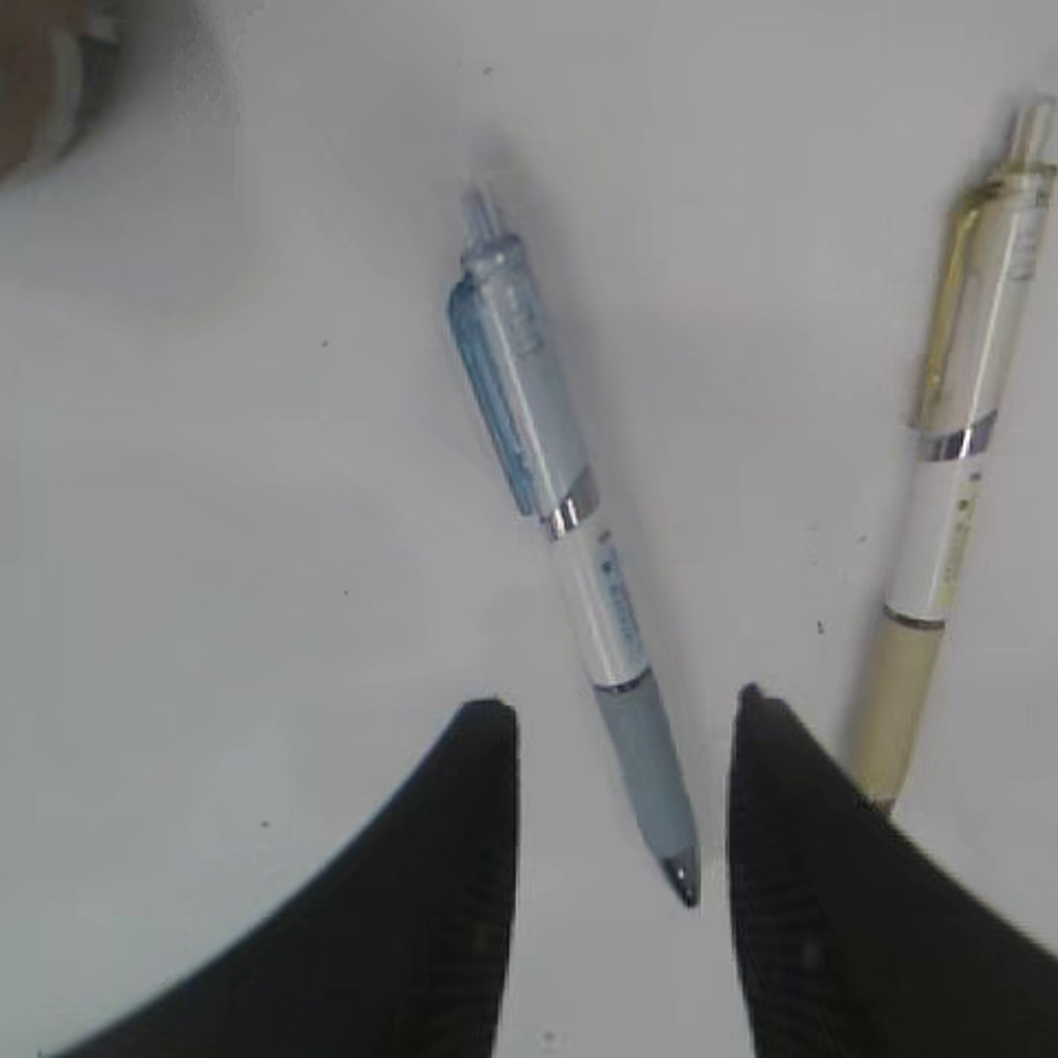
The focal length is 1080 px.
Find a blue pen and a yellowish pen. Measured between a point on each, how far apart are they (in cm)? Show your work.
Blue pen: pixel (565, 532), depth ≈ 19.7 cm
Yellowish pen: pixel (957, 472), depth ≈ 19.9 cm
Offset in the image plane ≈ 7.3 cm
Depth offset = 19.9 - 19.7 = 0.2 cm
Distance = sqrt(offset in the image plane^2 + depth offset^2) = sqrt(7.3^2 + 0.2^2) = 7.3 cm
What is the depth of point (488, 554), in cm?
20.1
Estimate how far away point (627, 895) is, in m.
0.23
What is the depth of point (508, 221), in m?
0.18
